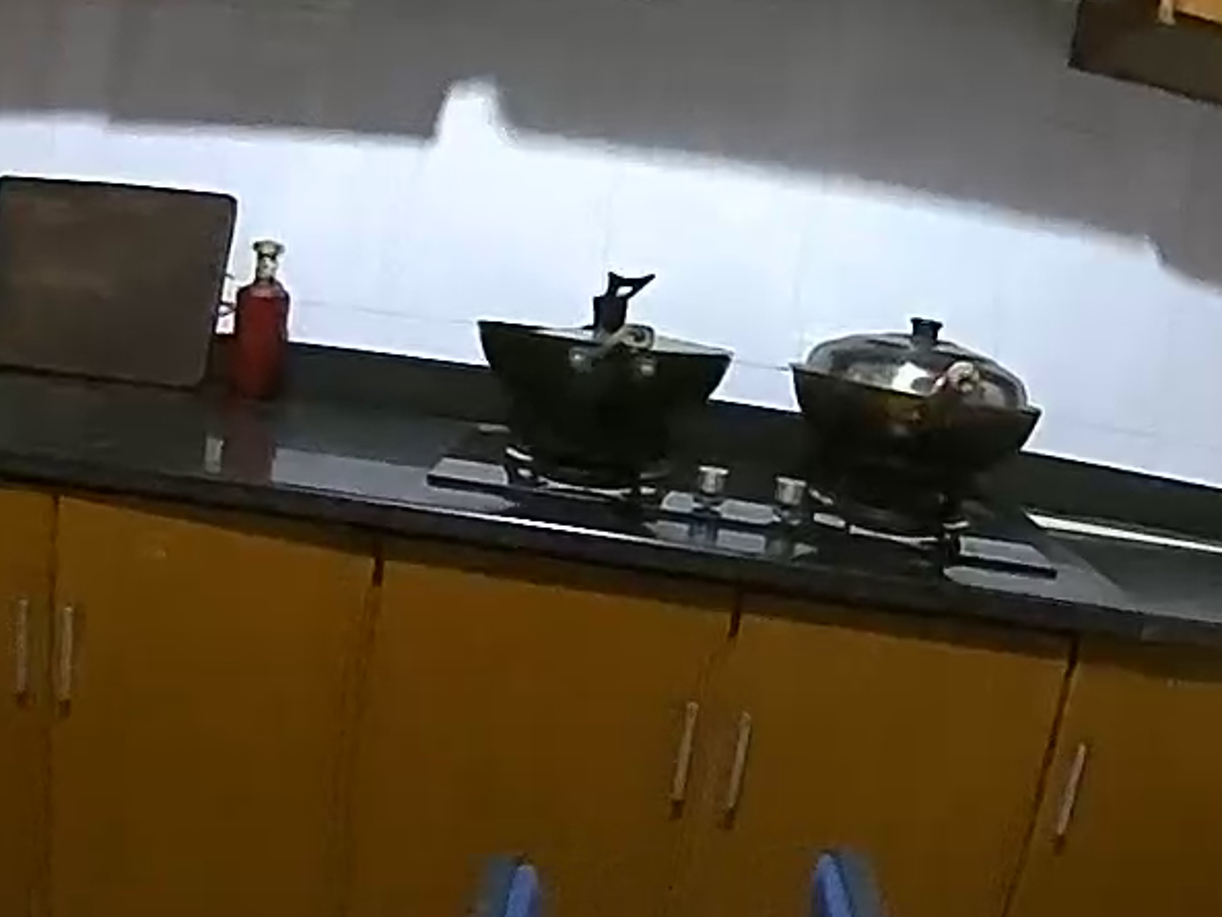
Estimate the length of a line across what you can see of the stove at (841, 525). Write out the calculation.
Actual size ≈ 78.8 cm
Edges: (434, 467), (1064, 557)
Size in pixels = √((1064 − 434)² + (557 − 467)²) = 636 px
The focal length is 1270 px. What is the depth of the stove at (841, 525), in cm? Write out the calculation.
Depth = focal length × actual size / size in pixels = 1270 × 78.8 / 636 = 157.4 cm
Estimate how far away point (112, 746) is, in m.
1.35
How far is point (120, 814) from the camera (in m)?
1.37
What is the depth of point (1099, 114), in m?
1.78
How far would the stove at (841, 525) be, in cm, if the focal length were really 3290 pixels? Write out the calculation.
Depth = focal length × actual size / size in pixels = 3290 × 78.8 / 636 = 407.6 cm
